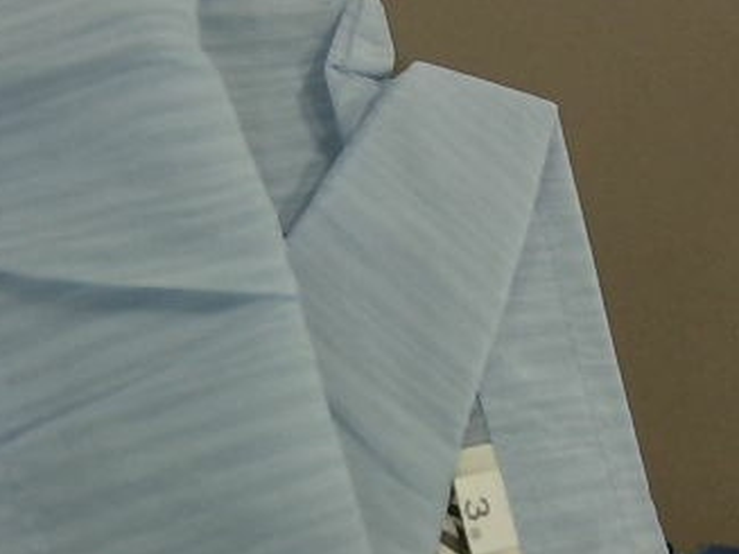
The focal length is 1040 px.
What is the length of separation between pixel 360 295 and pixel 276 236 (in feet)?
0.07

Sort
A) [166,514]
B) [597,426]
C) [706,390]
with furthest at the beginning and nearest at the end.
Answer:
1. [706,390]
2. [597,426]
3. [166,514]

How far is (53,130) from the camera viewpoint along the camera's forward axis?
18.7 cm

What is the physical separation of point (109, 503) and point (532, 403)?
94mm

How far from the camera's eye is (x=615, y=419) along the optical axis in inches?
9.22

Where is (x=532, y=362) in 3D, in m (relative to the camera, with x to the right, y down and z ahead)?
(0.035, 0.018, 0.227)

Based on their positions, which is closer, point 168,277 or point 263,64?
point 168,277

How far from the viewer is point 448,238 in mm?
226

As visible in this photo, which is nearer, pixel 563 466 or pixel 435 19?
pixel 563 466

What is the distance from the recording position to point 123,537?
0.17 metres

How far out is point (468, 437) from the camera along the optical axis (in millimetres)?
211

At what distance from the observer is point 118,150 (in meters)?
0.19

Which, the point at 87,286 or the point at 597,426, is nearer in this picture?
the point at 87,286

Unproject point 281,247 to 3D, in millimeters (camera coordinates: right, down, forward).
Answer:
(-17, -6, 200)

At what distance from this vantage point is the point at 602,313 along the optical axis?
24.3 centimetres

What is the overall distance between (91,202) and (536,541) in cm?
10.9

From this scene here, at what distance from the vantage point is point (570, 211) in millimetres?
248

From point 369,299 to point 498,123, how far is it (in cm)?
6.1

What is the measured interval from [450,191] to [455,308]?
27mm

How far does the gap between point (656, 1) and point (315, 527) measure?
189 mm

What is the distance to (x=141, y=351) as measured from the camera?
18.1 centimetres

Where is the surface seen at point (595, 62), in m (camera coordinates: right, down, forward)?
(0.059, -0.056, 0.274)

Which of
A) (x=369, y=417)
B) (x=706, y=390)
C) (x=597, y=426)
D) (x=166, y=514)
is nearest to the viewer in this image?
(x=166, y=514)
